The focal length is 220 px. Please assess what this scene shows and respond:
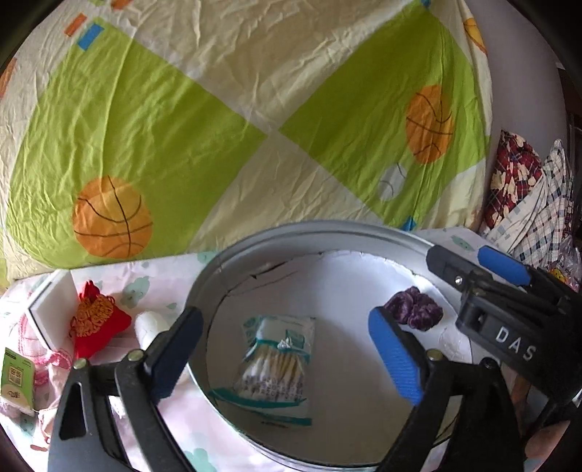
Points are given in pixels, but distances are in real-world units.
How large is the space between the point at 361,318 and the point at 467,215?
1.423 ft

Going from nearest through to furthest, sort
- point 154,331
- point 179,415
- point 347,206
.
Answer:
point 179,415 < point 154,331 < point 347,206

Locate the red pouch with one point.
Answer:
(96, 319)

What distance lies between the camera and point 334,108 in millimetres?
264

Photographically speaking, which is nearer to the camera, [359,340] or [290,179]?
[359,340]

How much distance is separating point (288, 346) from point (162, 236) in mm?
261

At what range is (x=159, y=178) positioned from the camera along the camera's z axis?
0.803ft

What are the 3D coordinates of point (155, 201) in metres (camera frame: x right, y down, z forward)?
(-0.176, -0.064, 0.262)

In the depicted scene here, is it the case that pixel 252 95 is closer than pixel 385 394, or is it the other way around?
pixel 385 394

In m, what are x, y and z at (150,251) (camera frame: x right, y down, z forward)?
(-0.217, 0.005, 0.314)

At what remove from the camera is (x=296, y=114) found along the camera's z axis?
0.253 metres

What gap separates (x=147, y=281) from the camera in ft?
0.916

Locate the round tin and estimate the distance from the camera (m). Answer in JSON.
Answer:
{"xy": [291, 235], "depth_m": 0.276}

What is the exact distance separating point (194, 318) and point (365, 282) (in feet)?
0.710

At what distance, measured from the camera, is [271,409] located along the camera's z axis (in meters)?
0.105

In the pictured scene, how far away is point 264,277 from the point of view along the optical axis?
271 mm

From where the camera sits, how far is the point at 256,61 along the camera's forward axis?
19.7cm

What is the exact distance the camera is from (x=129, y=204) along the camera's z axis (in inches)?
9.73

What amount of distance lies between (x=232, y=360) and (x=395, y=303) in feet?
0.513
